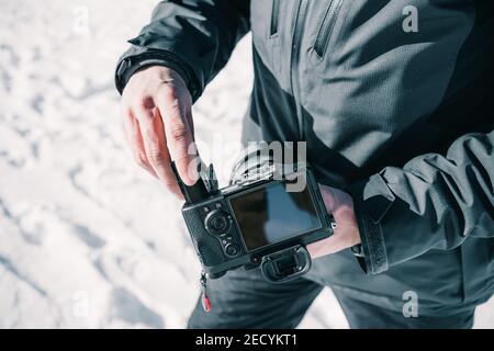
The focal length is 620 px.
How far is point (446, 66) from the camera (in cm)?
56.7
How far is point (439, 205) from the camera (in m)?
0.550
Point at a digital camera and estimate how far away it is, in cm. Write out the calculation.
Pixel: (256, 221)
Edges: (186, 222), (333, 221)
Size in pixels = sqrt((333 - 186)^2 + (222 - 221)^2) = 147 px
True size ≈ 13.7 cm
Distance = focal length * true size / size in pixels = 620 * 13.7 / 147 = 57.8 cm
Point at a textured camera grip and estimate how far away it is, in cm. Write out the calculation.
Pixel: (203, 239)
Edges: (187, 211), (216, 263)
Size in pixels = sqrt((216 - 187)^2 + (263 - 211)^2) = 60 px
True size ≈ 5.7 cm
Distance = focal length * true size / size in pixels = 620 * 5.7 / 60 = 58.9 cm
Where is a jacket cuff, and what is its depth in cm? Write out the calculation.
Pixel: (371, 221)
Edges: (370, 178), (374, 273)
Size in pixels = sqrt((374 - 370)^2 + (273 - 178)^2) = 95 px
True size ≈ 8.7 cm
Distance = focal length * true size / size in pixels = 620 * 8.7 / 95 = 56.8 cm
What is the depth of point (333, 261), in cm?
69.3
